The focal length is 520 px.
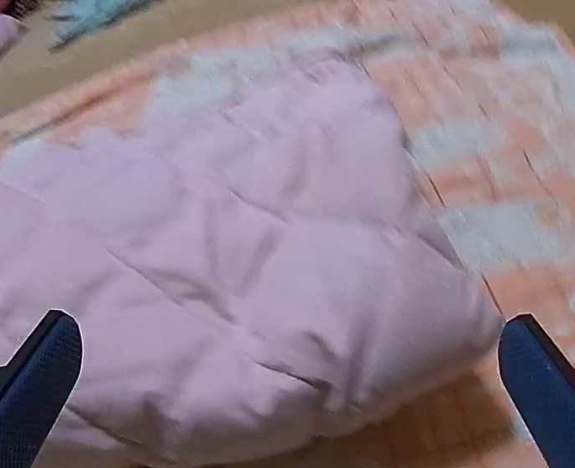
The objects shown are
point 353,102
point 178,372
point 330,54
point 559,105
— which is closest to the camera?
point 178,372

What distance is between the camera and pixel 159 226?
0.283 metres

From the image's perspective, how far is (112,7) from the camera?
3.733ft

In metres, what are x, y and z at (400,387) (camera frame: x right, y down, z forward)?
(0.046, 0.063, 0.201)

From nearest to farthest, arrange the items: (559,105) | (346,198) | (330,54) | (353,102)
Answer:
1. (346,198)
2. (353,102)
3. (559,105)
4. (330,54)

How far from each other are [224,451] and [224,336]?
54mm

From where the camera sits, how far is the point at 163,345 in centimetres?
22.7

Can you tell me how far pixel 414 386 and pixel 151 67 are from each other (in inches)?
26.73

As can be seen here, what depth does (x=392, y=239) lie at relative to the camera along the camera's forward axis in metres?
0.212

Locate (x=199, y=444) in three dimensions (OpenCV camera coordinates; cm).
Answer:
(-3.9, 9.4, 21.4)

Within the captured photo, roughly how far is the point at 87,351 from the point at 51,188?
156 mm

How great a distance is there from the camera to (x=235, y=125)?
1.173 feet

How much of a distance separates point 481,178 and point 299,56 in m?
0.349

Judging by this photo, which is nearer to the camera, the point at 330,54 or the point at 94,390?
the point at 94,390

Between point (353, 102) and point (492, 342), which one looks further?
point (353, 102)

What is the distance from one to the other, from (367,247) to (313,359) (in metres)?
0.052

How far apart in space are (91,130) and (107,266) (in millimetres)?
459

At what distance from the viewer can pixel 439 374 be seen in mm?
201

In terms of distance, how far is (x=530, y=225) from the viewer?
0.322 metres

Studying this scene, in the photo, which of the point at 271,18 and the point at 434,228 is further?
the point at 271,18

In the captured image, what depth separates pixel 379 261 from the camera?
0.209 metres

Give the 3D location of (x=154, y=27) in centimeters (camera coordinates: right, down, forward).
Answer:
(-27.9, -42.2, 98.1)

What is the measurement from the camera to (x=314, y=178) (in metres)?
0.274
